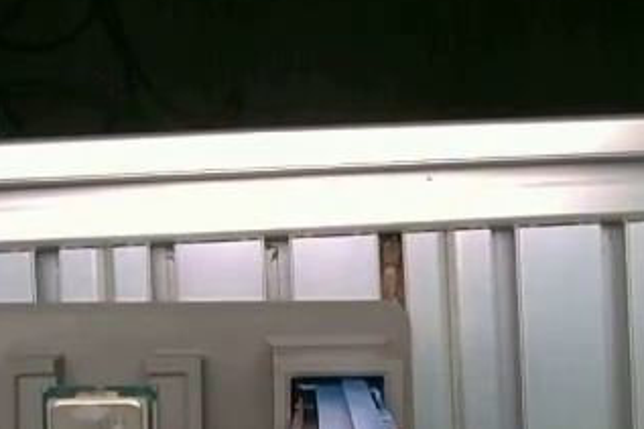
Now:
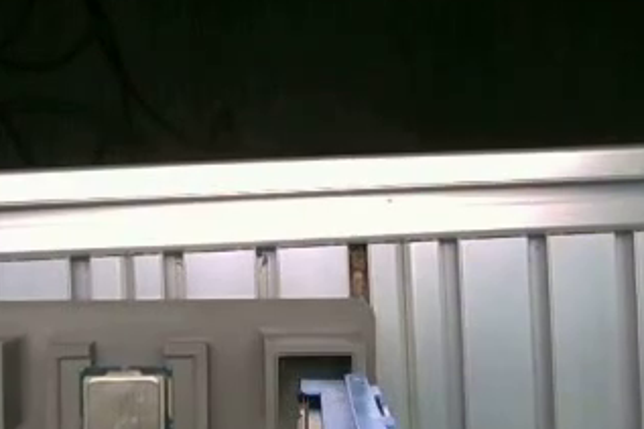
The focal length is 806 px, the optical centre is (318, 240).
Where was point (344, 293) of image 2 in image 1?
[373, 295]
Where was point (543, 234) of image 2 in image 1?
[619, 221]
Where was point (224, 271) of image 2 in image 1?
[226, 267]
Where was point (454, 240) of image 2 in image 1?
[509, 229]
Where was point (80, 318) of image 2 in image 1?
[44, 325]
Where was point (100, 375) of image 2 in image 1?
[68, 397]
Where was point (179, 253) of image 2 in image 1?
[170, 244]
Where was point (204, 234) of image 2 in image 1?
[200, 221]
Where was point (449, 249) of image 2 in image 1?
[504, 239]
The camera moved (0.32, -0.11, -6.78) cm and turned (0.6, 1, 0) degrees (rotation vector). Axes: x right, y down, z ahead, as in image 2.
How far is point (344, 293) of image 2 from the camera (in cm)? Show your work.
Same point in image 1: (373, 295)
Lens distortion: small
Corrected for the turn = (373, 295) rotated by (-0.6, -1, 0) degrees = (359, 303)
Shift in x = 359 - 344 = 15 px
Pixels from centre = 359 - 318 = 41 px
Depth = (focal length · move right - pixels from centre · move ahead) / shift = (806 · 0.32 - 41 · (-6.78)) / 15 = (257.92 - (-277.98)) / 15 = 535.9 / 15 = 35.7 cm
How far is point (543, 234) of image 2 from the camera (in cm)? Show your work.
Same point in image 1: (619, 221)
Lens distortion: small
Corrected for the turn = (619, 221) rotated by (-0.6, -1, 0) degrees = (603, 230)
Shift in x = 603 - 543 = 60 px
Pixels from centre = 603 - 318 = 285 px
Depth = (focal length · move right - pixels from centre · move ahead) / shift = (806 · 0.32 - 285 · (-6.78)) / 60 = (257.92 - (-1932.3)) / 60 = 2190.22 / 60 = 36.5 cm
